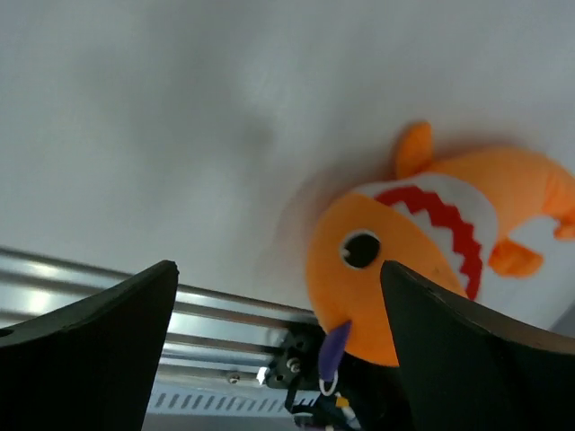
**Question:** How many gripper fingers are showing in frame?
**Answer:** Two gripper fingers are showing.

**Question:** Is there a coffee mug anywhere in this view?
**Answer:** No, no mug in view.

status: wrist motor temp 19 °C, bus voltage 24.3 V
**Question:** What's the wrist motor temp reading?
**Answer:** 19 °C

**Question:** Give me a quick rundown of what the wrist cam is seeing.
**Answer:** An orange stuffed toy with a black-and-white eye and a jagged red-and-white mouth lies on a pale surface. Metal rails run along the lower left, next to some dark hardware at the bottom. Two dark gripper fingers reach in from the lower edge.

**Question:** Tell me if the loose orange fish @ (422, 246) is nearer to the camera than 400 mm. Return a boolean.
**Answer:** True

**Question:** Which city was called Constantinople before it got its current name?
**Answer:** Istanbul was formerly called Constantinople.

